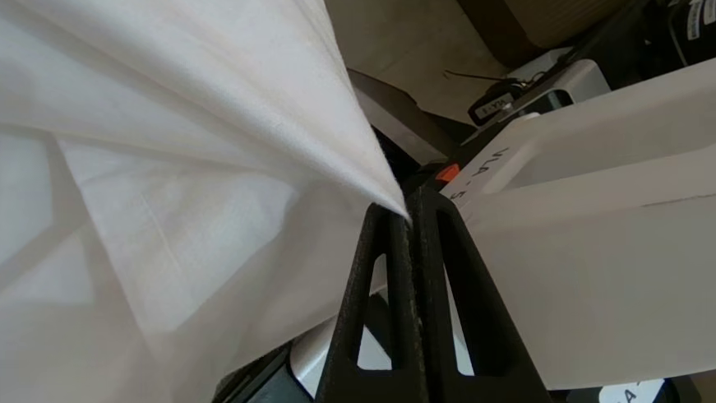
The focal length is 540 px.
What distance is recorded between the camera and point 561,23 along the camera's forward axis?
99.3 cm

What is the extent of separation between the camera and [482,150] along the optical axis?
408 millimetres

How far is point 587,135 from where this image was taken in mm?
320

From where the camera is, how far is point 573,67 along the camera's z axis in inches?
17.97

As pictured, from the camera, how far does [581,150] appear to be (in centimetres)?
32.1

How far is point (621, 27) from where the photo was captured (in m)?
0.499

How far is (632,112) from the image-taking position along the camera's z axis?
11.76 inches

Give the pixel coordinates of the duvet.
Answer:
(81,136)

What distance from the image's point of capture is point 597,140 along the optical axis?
31.1cm
